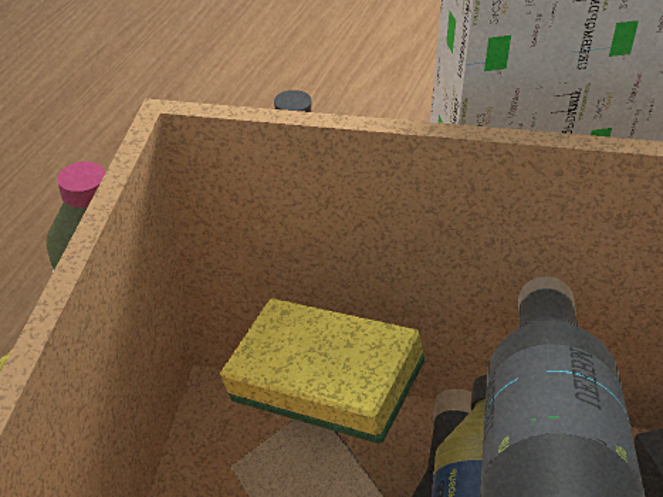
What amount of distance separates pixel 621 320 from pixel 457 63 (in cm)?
18.0

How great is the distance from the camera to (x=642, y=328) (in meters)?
0.585

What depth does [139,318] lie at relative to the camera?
53.5 cm

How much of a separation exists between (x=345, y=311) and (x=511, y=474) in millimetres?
269

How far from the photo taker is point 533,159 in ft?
1.689

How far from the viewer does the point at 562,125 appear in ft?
1.956

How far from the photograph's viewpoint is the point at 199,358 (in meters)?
0.670

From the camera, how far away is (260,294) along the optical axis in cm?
61.6

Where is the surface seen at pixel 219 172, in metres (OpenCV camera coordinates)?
(-0.066, -0.044, 0.552)

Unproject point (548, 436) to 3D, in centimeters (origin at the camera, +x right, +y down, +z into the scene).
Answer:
(8.0, 7.0, 36.7)

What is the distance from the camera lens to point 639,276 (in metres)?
0.558

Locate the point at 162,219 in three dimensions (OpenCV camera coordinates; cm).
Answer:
(-10.0, -1.7, 55.8)

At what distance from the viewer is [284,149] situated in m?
0.534

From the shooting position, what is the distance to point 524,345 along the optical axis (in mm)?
443
